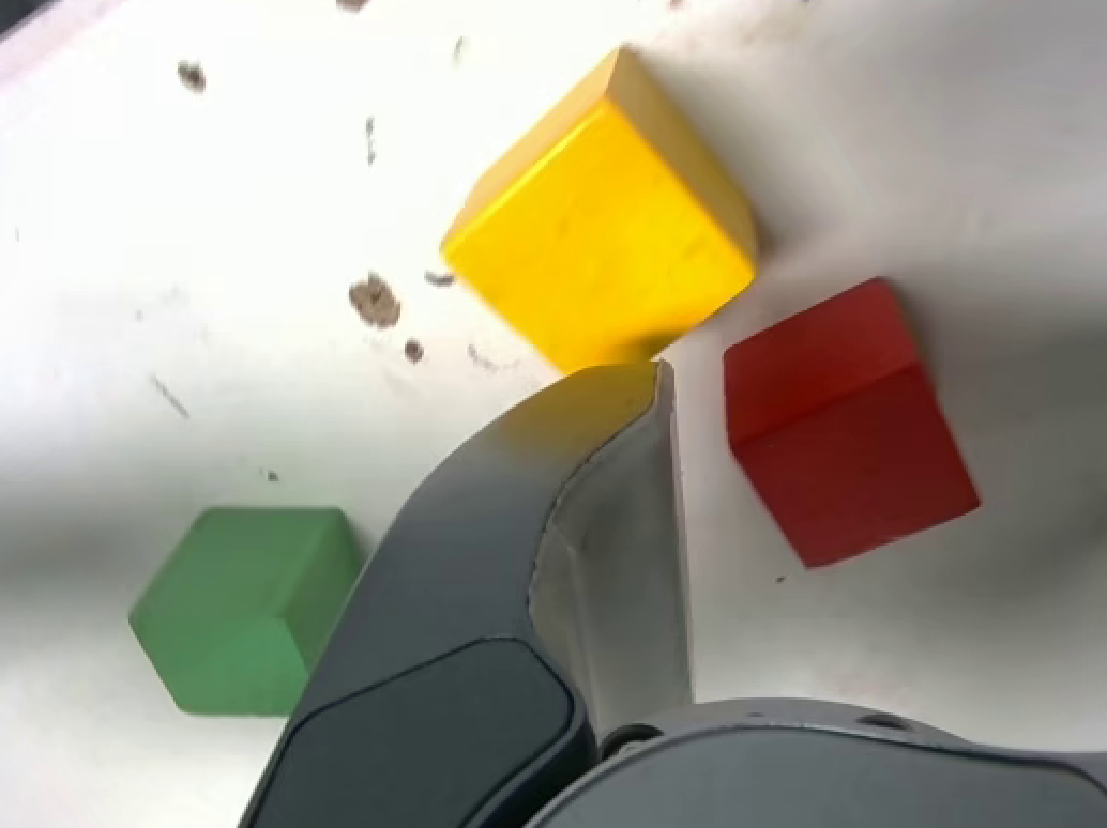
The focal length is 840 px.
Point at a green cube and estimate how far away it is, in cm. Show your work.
Pixel: (234, 619)
Endpoints: (187, 711), (287, 510)
Size in pixels = √((287 - 187)² + (711 - 510)²) = 225 px
Physical size ≈ 5.8 cm
Distance from the camera = focal length · physical size / size in pixels = 840 · 5.8 / 225 = 21.7 cm
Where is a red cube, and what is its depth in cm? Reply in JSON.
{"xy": [838, 437], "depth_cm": 16.3}
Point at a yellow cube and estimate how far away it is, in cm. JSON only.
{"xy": [607, 234], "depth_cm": 13.9}
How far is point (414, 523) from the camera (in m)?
0.091
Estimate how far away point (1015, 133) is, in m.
0.167
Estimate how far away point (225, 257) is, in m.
0.187
